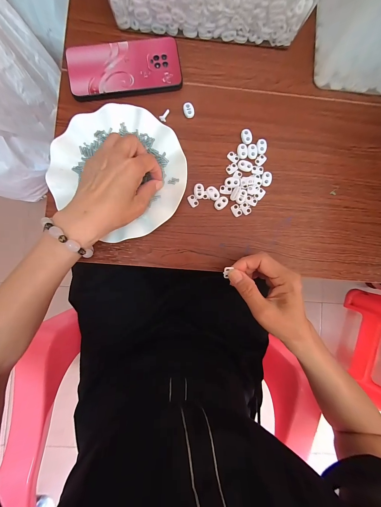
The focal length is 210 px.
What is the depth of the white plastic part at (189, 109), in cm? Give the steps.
Edges: (188, 102), (188, 118)
Physical span parallel to the image plane ≈ 2.6 cm
Span in pixels = 118 − 102 = 16 px
Distance from the camera = focal length × physical span ÷ span in pixels = 210 × 2.6 ÷ 16 = 34.1 cm
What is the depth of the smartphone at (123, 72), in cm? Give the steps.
Edges: (68, 75), (179, 62)
Physical span parallel to the image plane ≈ 16.9 cm
Span in pixels = √((179 − 68)² + (75 − 62)²) = 112 px
Distance from the camera = focal length × physical span ÷ span in pixels = 210 × 16.9 ÷ 112 = 31.7 cm
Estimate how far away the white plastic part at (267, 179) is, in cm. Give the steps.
Edges: (266, 171), (266, 187)
Physical span parallel to the image plane ≈ 2.4 cm
Span in pixels = 187 − 171 = 16 px
Distance from the camera = focal length × physical span ÷ span in pixels = 210 × 2.4 ÷ 16 = 31.5 cm
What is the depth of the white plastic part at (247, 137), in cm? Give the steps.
Edges: (246, 128), (246, 144)
Physical span parallel to the image plane ≈ 2.4 cm
Span in pixels = 144 − 128 = 16 px
Distance from the camera = focal length × physical span ÷ span in pixels = 210 × 2.4 ÷ 16 = 31.5 cm
